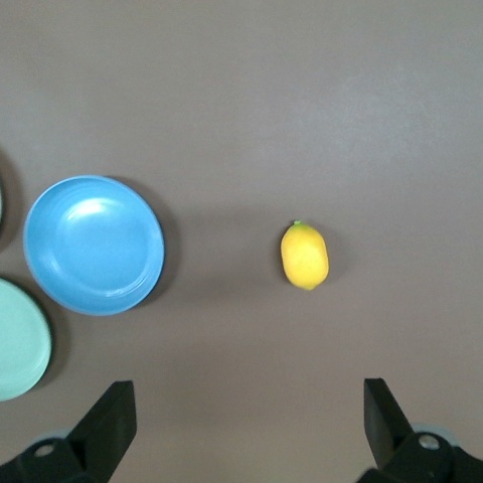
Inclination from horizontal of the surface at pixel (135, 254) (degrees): 2 deg
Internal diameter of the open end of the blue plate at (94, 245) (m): 0.184 meters
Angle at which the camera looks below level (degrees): 77 deg
